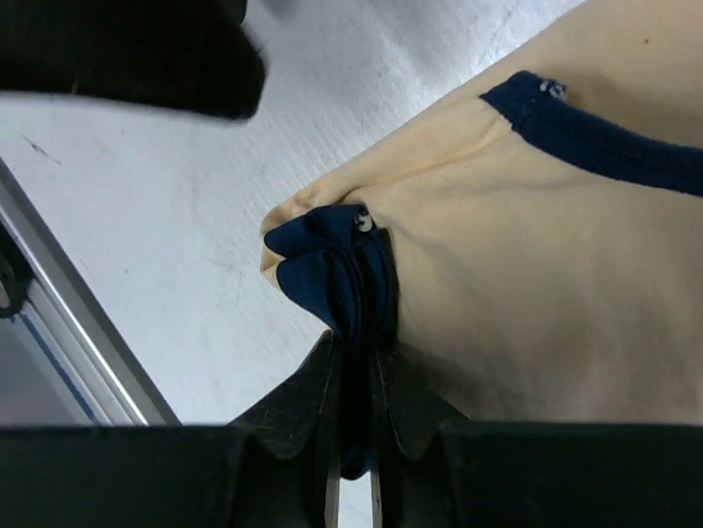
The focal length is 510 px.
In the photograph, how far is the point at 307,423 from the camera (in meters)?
0.078

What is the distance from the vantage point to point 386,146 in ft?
0.388

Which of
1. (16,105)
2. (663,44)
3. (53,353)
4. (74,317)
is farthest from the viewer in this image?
(53,353)

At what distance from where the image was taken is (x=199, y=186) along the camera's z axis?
17.3cm

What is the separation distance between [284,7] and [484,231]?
7.6cm

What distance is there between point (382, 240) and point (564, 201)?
4.3 centimetres

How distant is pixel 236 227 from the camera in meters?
0.170

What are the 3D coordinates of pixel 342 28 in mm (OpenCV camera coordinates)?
(-2, -56, 120)

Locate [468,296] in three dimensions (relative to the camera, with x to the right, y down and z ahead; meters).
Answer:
(0.027, 0.008, 0.115)

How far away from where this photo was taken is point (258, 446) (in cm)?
3.8

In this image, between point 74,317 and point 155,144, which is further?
point 74,317

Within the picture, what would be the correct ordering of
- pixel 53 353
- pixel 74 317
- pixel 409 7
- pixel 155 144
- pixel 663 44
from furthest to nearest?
1. pixel 53 353
2. pixel 74 317
3. pixel 155 144
4. pixel 409 7
5. pixel 663 44

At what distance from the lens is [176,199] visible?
18.4cm

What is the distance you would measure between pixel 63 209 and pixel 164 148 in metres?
0.097

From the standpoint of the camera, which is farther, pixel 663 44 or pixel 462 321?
pixel 462 321

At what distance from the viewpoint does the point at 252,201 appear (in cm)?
16.0

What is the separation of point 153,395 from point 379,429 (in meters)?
0.218

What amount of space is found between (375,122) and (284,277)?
0.150 ft

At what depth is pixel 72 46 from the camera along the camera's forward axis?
0.071 m

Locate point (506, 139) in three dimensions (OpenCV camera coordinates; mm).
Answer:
(31, -25, 99)

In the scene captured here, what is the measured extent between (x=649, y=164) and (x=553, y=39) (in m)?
0.029

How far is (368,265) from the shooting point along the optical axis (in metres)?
0.124

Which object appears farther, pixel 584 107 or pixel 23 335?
pixel 23 335
